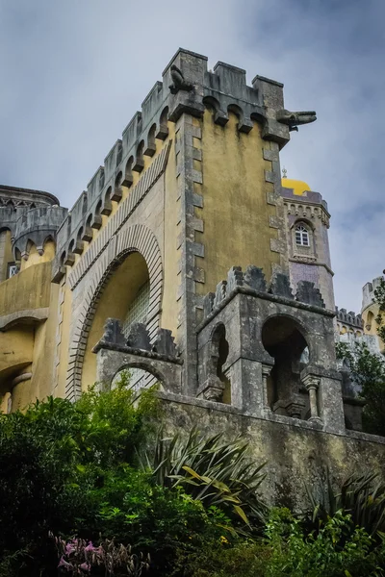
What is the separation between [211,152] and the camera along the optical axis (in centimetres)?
1889

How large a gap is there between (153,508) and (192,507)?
0.50 meters

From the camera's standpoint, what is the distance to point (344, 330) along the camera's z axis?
6719 centimetres

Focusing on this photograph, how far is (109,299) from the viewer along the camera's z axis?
21.7 meters

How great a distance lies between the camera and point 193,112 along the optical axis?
62.3 ft

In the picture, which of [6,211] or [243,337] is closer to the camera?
[243,337]

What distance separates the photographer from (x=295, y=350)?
16.9 meters

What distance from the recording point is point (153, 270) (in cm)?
1862

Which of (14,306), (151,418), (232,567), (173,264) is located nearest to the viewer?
(232,567)

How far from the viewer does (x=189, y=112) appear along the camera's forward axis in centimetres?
1895

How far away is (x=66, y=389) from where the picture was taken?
2152 centimetres

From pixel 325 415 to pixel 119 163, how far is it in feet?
28.4

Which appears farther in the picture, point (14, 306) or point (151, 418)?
point (14, 306)

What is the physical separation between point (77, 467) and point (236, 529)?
1986 millimetres

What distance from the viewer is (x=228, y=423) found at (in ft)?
46.1

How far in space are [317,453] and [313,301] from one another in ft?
9.01

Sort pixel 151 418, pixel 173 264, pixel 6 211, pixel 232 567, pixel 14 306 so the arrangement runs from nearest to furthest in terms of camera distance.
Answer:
pixel 232 567, pixel 151 418, pixel 173 264, pixel 14 306, pixel 6 211

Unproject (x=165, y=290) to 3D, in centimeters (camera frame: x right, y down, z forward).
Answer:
(-48, 4, 1792)

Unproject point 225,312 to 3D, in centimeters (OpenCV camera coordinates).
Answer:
(51, 36, 1571)

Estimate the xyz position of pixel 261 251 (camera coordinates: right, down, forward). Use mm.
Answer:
(1236, -665, 18312)

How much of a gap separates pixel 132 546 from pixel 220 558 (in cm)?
99

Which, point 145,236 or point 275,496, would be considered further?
point 145,236

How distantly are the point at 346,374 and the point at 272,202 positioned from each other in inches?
147
